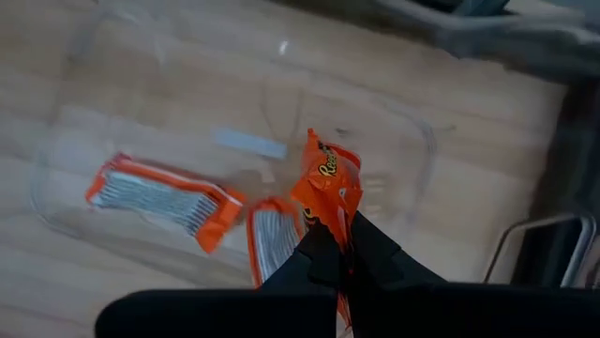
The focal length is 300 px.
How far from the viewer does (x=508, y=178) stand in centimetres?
18.2

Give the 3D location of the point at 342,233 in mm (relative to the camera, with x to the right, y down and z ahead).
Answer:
(11, 18, 85)

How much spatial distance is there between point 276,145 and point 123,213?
10.2 centimetres

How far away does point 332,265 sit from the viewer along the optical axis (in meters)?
0.068

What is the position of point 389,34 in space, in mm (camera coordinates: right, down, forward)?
(51, -80, 179)

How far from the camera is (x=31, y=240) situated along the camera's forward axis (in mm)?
187

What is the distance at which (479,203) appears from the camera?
0.183 metres

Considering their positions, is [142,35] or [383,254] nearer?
[383,254]

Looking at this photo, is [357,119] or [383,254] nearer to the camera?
[383,254]

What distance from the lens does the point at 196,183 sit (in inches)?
6.90

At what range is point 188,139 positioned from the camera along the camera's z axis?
0.183m

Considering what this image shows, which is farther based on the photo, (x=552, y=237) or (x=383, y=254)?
(x=552, y=237)

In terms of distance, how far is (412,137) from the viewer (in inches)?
7.15

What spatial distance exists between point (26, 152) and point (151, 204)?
9.7 cm

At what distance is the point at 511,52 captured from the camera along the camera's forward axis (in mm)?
163

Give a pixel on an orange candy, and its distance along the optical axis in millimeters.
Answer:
(327, 180), 94 millimeters

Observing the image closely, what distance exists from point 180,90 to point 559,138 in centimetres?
22.7

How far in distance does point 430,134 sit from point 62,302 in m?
0.250
